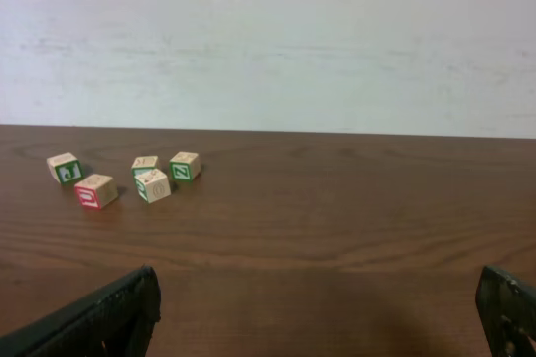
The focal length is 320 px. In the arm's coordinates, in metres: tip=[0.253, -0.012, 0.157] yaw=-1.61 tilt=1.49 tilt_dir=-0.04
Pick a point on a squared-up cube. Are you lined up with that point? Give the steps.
Squared-up cube: pixel (95, 188)
Spot straight below the gripper: below the picture
Gap right in the picture ≈ -0.256 m
Gap up in the picture ≈ 0.254 m
Picture right, in the arm's axes = (cos(yaw), sin(yaw)) = (cos(-1.61), sin(-1.61)) = (-0.039, -0.999)
Picture up, in the arm's axes = (-sin(yaw), cos(yaw)) = (0.999, -0.039)
Move = gap right * picture right + gap up * picture up = -0.256 * (-0.039, -0.999) + 0.254 * (0.999, -0.039) = (0.264, 0.246) m
Target = tip + move = (0.253, -0.012) + (0.264, 0.246) = (0.517, 0.234) m
Distance to move = sqrt(0.264^2 + 0.246^2) = 0.361 m
Lined up (within 0.02 m)? 0.361 >= 0.02, so no
